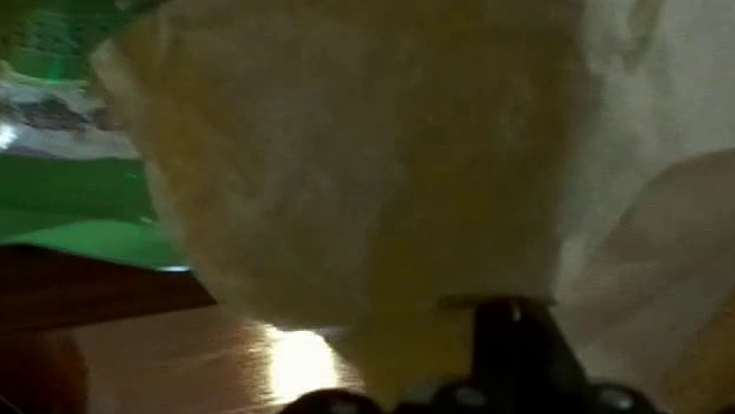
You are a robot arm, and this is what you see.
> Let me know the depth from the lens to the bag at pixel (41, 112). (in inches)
12.3
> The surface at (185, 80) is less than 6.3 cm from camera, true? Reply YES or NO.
NO
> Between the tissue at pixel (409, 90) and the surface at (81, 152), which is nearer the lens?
tissue at pixel (409, 90)
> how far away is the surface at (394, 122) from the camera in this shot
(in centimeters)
14.7
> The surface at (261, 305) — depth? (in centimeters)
15.0
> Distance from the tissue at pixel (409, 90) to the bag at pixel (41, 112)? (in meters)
0.208
